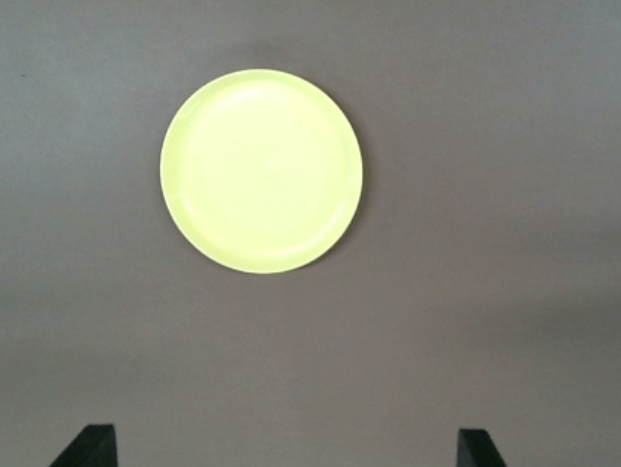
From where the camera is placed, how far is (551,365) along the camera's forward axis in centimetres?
55.4

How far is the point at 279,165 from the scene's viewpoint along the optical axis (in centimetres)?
54.1

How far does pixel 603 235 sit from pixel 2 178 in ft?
1.90

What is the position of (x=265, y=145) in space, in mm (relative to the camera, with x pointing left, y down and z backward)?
(41, -81, -539)

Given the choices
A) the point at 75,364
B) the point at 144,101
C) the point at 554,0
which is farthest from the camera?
the point at 75,364

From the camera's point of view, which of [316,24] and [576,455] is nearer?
[316,24]

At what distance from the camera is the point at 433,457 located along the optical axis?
58.2cm

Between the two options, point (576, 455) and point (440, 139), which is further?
point (576, 455)

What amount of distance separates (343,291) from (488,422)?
7.77 inches

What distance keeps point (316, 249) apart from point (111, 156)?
0.708ft

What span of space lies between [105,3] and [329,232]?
29.5 centimetres

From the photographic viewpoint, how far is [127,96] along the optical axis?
550 millimetres

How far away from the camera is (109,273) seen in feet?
1.91

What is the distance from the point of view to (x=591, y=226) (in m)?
0.53

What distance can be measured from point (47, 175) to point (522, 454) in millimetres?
546

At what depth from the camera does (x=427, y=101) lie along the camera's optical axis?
523mm

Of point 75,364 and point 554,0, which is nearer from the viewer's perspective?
point 554,0

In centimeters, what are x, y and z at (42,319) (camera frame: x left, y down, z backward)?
(27.3, 8.8, -59.8)

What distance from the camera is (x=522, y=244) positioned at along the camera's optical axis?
53.7cm

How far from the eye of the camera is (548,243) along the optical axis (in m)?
0.53

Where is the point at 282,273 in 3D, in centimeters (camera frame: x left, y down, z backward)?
(2.7, 3.8, -56.5)

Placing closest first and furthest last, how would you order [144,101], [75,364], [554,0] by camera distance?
[554,0]
[144,101]
[75,364]

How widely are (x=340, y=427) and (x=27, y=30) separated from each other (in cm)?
48.8
